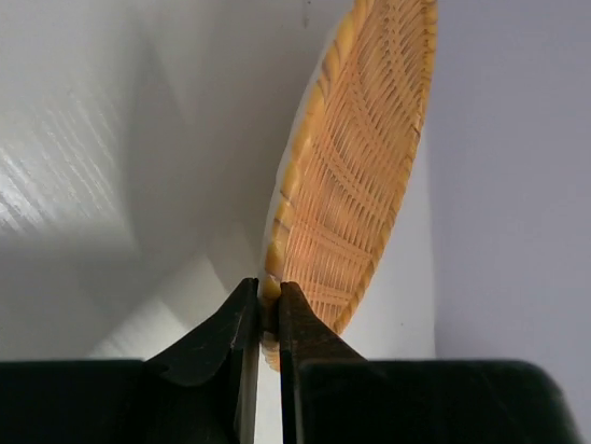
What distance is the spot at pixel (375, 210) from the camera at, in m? Around 0.223 m.
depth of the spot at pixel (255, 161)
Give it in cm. 17.3 cm or so.
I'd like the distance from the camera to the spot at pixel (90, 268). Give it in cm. The camera is 11.6 cm from the spot at pixel (90, 268).
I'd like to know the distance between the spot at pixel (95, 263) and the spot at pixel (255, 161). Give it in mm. It's about 78 mm.
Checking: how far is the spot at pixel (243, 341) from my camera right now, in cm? The depth is 8.9 cm.
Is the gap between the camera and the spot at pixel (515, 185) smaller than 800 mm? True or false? True.
